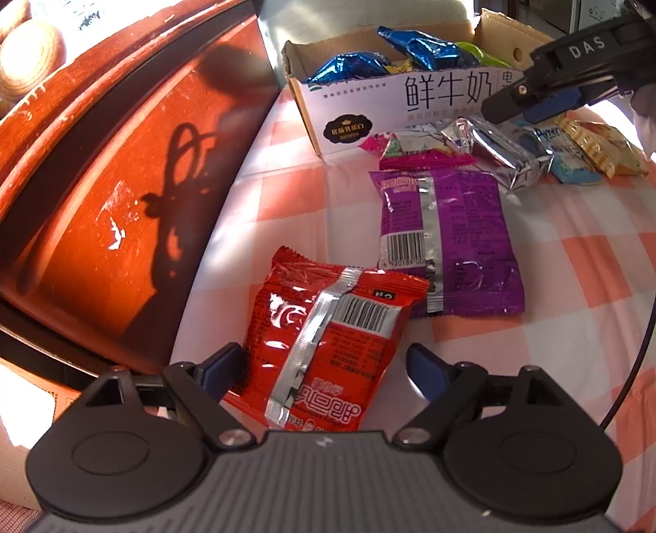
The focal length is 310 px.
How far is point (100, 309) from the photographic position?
0.430ft

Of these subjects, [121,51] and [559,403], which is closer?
[559,403]

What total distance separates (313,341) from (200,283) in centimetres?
12.2

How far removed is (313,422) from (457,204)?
140 millimetres

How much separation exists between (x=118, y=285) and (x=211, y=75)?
205mm

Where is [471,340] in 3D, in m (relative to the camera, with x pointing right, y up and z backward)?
(0.083, -0.036, -0.154)

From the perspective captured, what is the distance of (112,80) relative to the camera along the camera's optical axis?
0.105m

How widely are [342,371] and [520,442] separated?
0.083 meters

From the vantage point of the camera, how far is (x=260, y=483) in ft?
0.151

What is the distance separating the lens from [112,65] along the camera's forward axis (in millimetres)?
101

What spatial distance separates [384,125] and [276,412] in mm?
237

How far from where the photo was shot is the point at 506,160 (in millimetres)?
180

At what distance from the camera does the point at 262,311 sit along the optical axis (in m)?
0.149

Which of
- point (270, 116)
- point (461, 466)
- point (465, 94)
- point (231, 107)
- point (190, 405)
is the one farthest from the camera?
point (270, 116)

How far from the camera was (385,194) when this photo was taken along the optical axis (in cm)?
18.3

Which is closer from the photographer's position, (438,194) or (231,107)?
(438,194)

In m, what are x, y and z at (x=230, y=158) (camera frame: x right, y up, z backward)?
(-0.090, 0.114, -0.270)

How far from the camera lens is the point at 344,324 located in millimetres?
132

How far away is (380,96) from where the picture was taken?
216mm

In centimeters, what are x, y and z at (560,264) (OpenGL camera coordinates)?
(16.2, 0.8, -16.3)

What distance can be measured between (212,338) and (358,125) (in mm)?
206

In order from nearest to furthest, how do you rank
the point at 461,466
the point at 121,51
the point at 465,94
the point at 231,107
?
the point at 461,466
the point at 121,51
the point at 465,94
the point at 231,107

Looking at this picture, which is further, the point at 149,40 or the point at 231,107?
the point at 231,107
